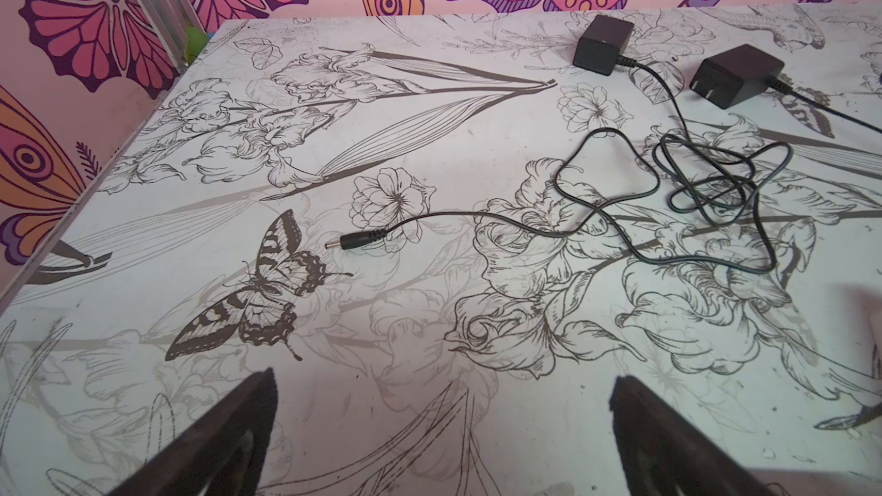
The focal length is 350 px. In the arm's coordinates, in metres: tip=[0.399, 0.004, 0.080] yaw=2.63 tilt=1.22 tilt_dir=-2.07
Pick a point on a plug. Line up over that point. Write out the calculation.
Plug: at (737, 73)
Going straight down, the gripper lands at: (442, 448)
Offset right in the picture ≈ 0.224 m
Offset up in the picture ≈ 0.212 m
Picture right, in the arm's axes = (cos(yaw), sin(yaw)) = (cos(2.63), sin(2.63)) = (-0.872, 0.490)
Picture up, in the arm's axes = (-sin(yaw), cos(yaw)) = (-0.490, -0.872)
Move = offset right · picture right + offset up · picture up = 0.224 · (-0.872, 0.490) + 0.212 · (-0.490, -0.872) = (-0.299, -0.075) m
Target = tip + move = (0.399, 0.004) + (-0.299, -0.075) = (0.100, -0.071) m
Distance to move = √((-0.299)² + (-0.075)²) = 0.308 m
Lined up to begin with (within 0.02 m)? 0.308 ≥ 0.02, so no
